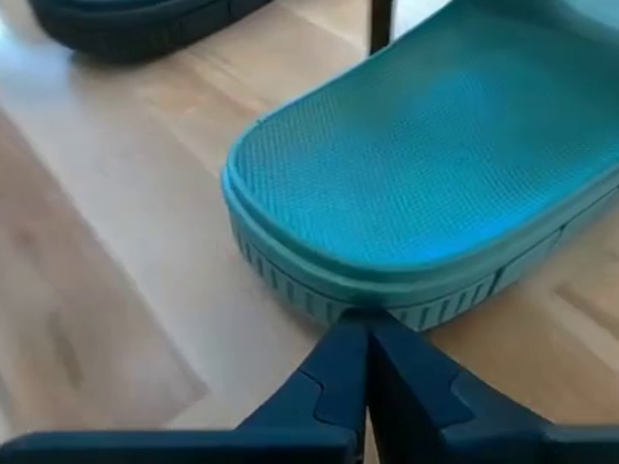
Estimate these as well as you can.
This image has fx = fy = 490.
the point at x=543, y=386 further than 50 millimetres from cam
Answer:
yep
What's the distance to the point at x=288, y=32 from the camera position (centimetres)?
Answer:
23.7 centimetres
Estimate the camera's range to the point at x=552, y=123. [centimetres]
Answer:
13.9 centimetres
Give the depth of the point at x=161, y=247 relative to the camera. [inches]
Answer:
6.2 inches
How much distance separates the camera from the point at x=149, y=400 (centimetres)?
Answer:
12.5 centimetres
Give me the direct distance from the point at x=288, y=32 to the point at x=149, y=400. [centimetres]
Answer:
18.1 centimetres
